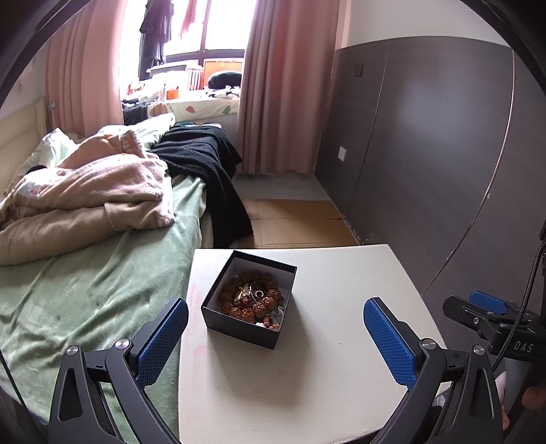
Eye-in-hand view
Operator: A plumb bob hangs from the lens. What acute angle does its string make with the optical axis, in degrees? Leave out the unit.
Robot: 54
